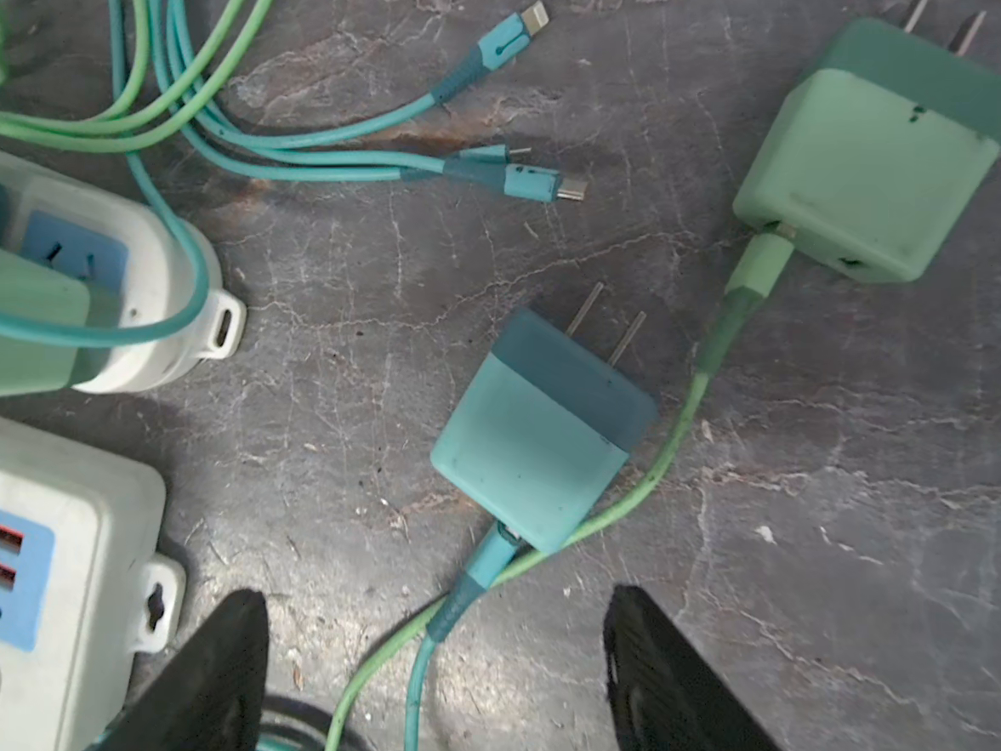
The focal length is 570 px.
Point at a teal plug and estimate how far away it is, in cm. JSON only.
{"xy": [551, 420], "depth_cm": 14.3}
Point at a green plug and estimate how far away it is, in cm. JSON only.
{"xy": [897, 119], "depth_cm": 13.0}
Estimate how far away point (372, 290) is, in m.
0.18
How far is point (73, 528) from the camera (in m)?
0.16
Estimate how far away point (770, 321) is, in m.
0.16
